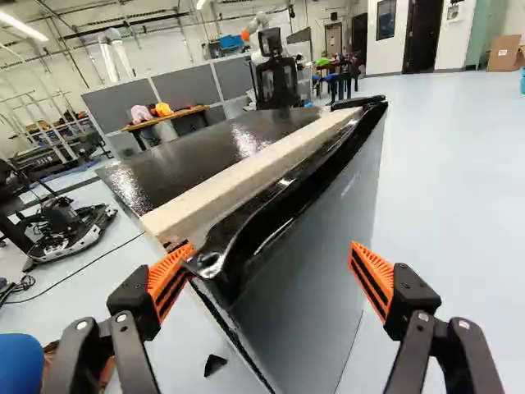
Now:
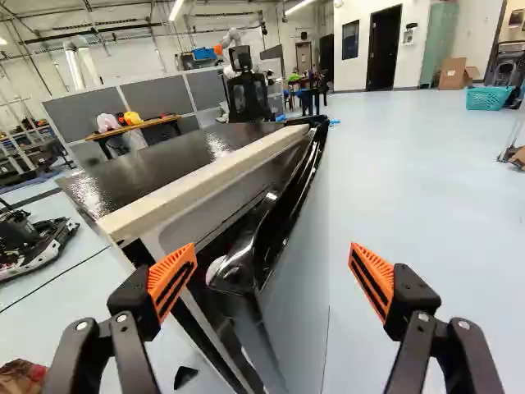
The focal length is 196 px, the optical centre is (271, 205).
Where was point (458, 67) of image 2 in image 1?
[510, 46]
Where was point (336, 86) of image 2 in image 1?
[369, 70]
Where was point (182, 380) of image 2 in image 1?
[212, 368]
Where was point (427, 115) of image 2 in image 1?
[475, 100]
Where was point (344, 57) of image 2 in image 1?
[378, 38]
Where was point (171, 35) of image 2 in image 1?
[198, 24]
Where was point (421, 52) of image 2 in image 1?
[467, 30]
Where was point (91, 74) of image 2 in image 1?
[124, 66]
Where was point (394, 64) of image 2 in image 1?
[436, 43]
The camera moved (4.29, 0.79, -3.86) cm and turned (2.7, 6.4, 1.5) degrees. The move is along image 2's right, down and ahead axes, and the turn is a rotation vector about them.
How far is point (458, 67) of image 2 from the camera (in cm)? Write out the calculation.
In image 1: (510, 46)
Lens distortion: too large to triangulate
Estimated depth ~ 424.9 cm
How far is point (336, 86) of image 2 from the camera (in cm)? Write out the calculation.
In image 1: (369, 70)
Lens distortion: small
With the camera's turn undone = (369, 70) rotated by (-2.7, -6.4, -1.5) degrees = (337, 87)
Parallax in x = 337 - 336 = 1 px, too small to triangulate
Estimated depth ~ 710.1 cm
